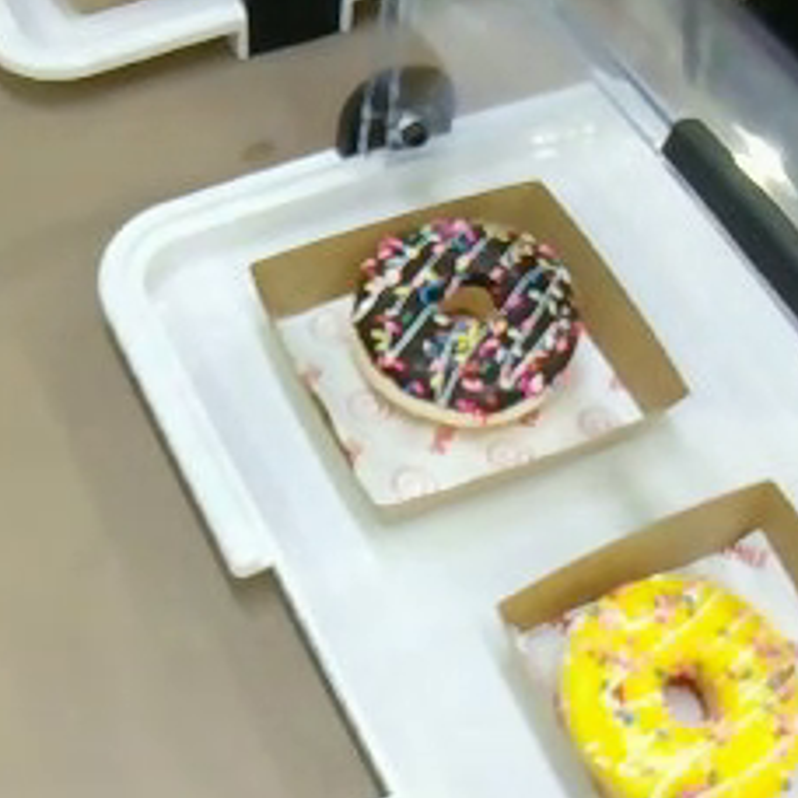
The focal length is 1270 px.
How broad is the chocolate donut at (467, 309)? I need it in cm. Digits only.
9.0
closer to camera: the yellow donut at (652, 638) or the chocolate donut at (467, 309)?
yellow donut
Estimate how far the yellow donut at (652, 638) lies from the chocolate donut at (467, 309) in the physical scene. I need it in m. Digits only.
0.156
